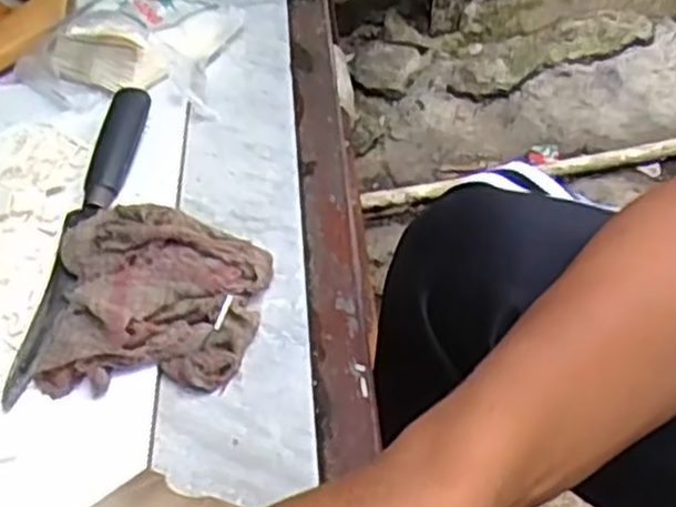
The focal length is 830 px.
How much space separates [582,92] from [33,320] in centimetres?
120.2

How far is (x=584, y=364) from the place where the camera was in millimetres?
308

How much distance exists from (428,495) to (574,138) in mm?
1310

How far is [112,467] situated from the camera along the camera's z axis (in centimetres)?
46.7

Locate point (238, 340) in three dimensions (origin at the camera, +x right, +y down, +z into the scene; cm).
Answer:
(-5.8, 5.1, 50.4)

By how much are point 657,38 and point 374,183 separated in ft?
2.028

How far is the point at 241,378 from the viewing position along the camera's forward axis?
49.7 centimetres

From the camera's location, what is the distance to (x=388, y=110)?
147.5 centimetres

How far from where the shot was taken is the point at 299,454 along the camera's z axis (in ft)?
1.515

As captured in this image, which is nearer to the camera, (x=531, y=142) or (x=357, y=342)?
(x=357, y=342)

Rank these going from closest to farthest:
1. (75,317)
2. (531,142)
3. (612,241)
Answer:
(612,241)
(75,317)
(531,142)

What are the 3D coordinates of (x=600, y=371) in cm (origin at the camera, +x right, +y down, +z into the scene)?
(10.0, 4.5, 30.9)

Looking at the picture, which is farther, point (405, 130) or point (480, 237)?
point (405, 130)

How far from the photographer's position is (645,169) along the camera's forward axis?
55.15 inches

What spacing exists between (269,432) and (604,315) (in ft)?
0.729

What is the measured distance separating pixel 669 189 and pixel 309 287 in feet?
0.792

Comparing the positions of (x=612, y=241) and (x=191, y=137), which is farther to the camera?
(x=191, y=137)

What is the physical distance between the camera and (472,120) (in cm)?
149.7

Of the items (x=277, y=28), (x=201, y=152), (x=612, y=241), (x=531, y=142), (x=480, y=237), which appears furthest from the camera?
(x=531, y=142)

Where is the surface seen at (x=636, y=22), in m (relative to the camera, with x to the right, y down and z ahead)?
(0.563, -0.435, 1.520)

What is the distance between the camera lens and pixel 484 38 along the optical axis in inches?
61.09

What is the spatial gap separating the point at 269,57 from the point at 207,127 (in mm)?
87

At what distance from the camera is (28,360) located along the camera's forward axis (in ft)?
1.649
